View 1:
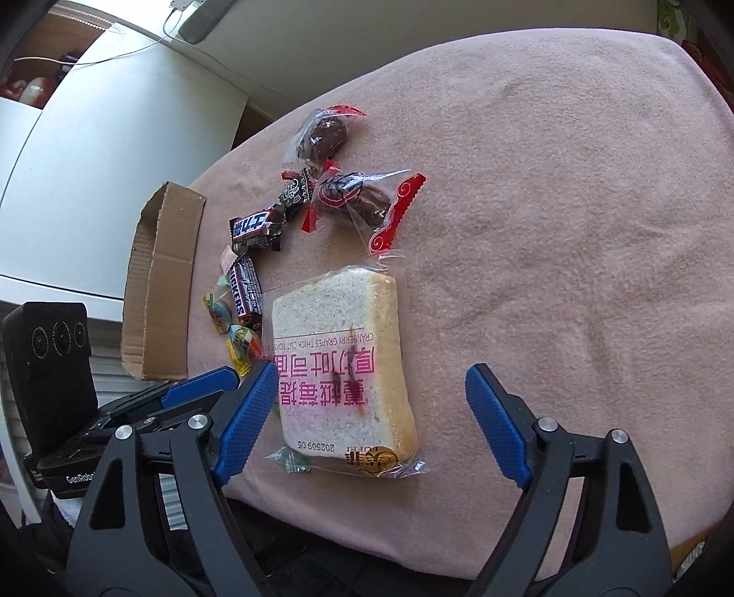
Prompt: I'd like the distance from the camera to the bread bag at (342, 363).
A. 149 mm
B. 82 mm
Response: A.

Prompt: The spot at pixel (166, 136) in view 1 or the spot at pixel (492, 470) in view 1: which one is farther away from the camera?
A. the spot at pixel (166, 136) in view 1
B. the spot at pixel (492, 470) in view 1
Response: A.

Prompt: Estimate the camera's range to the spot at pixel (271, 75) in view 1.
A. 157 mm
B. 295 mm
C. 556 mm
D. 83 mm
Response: C.

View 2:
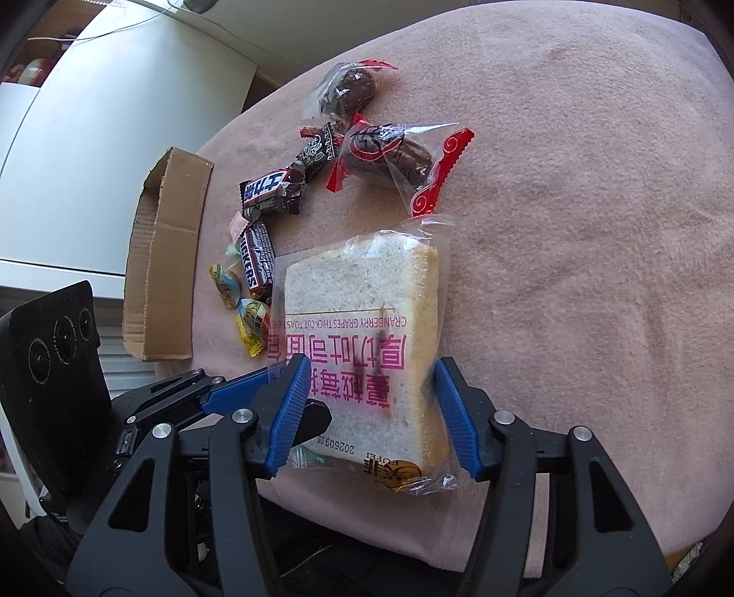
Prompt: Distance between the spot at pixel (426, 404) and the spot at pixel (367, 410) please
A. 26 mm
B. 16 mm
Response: A.

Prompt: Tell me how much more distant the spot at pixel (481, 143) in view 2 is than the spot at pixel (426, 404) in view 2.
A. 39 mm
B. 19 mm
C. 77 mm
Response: A.

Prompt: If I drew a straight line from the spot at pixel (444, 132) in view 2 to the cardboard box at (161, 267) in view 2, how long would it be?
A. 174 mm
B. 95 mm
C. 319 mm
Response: C.

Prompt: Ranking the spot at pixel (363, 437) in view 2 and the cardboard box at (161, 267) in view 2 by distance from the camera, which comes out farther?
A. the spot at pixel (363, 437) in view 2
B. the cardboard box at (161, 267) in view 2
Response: B.

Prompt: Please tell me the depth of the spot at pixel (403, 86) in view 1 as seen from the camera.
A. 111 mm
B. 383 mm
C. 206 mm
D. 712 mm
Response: C.

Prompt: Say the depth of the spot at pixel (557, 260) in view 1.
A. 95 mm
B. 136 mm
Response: B.

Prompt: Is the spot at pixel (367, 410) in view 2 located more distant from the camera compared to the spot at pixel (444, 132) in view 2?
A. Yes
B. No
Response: B.

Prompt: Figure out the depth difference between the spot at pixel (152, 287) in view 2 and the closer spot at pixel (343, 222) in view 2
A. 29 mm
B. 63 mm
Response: B.

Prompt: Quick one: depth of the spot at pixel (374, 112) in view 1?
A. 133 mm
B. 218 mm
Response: B.

